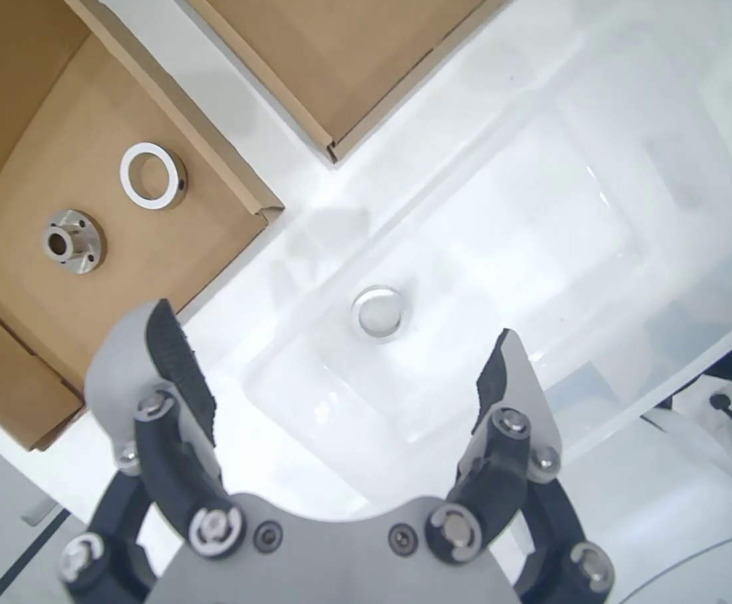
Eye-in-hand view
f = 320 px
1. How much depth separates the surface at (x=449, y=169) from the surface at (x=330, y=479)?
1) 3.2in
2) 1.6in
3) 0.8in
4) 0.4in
1) 3.2in
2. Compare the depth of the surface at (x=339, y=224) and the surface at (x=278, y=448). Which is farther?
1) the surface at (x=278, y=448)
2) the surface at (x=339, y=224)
1) the surface at (x=278, y=448)
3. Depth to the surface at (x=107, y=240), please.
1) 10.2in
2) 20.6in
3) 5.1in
1) 10.2in
